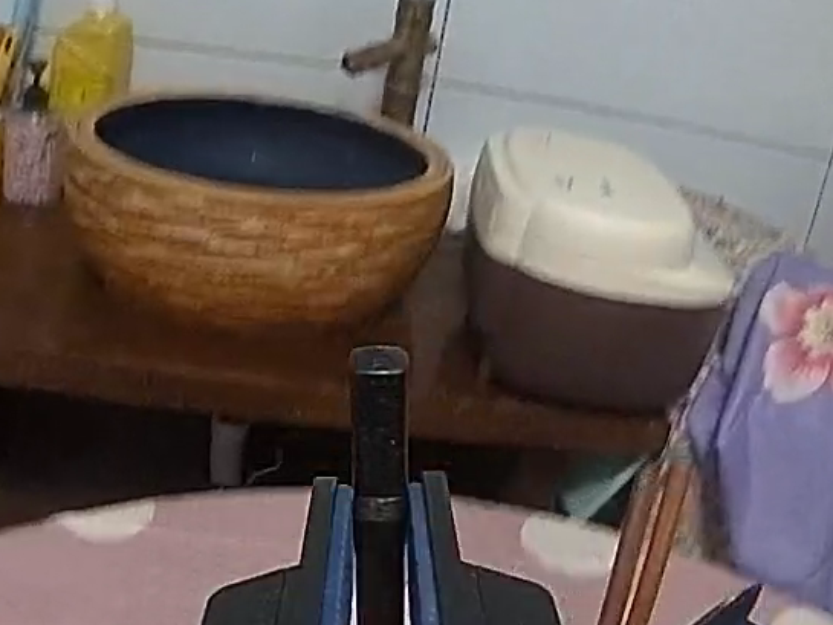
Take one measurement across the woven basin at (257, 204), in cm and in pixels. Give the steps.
Actual span ~ 34.9 cm
Opposite edges: (62, 198), (441, 230)
Apparent span = sqrt((441 - 62)**2 + (230 - 198)**2) = 380 px
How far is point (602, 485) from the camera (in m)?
0.871
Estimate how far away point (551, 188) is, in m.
0.769
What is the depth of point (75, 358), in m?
0.757
